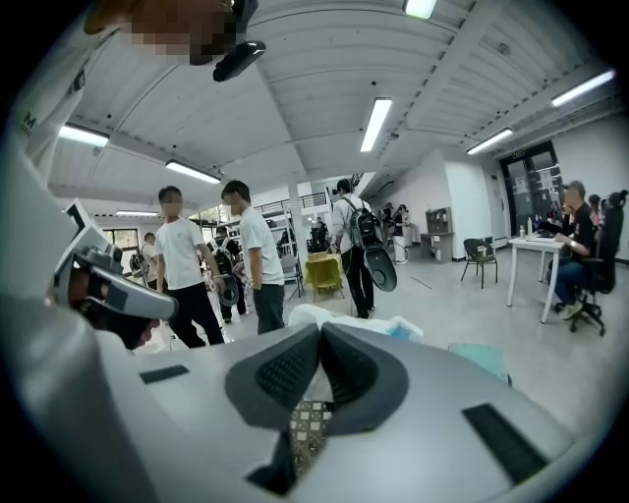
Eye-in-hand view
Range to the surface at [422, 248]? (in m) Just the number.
3.93

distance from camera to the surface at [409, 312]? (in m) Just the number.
1.66

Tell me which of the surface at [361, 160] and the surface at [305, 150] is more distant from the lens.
surface at [361, 160]

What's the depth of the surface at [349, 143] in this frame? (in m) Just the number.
2.78

